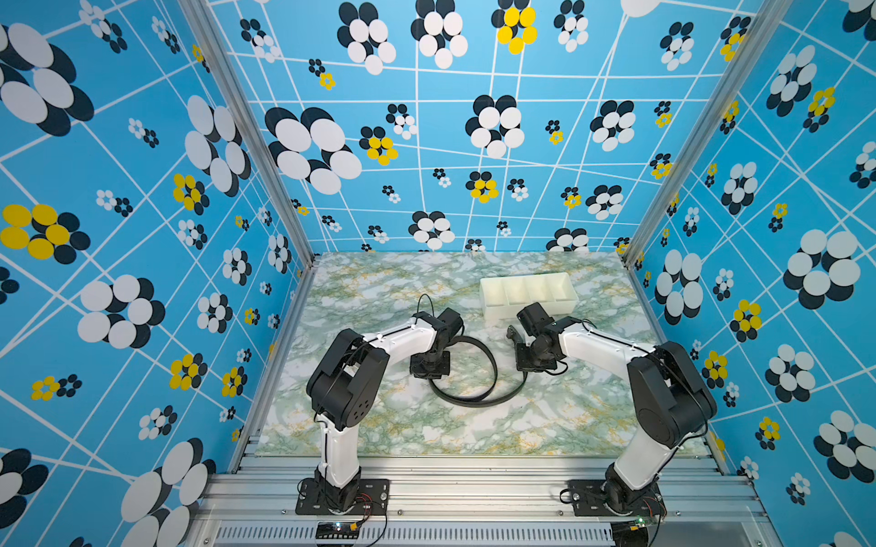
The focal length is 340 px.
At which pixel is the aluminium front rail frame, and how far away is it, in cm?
(469, 487), 79.6 cm
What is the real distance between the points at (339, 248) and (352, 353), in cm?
77.1
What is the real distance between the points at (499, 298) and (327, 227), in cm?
64.5
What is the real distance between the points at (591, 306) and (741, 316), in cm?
37.5
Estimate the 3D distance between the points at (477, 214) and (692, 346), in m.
0.744
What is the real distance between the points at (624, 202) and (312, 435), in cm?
114.7
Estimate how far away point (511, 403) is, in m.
0.887
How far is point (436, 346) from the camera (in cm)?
72.3
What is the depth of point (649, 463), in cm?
56.7
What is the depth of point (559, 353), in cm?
68.9
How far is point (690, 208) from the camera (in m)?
0.963
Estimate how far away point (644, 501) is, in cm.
73.8
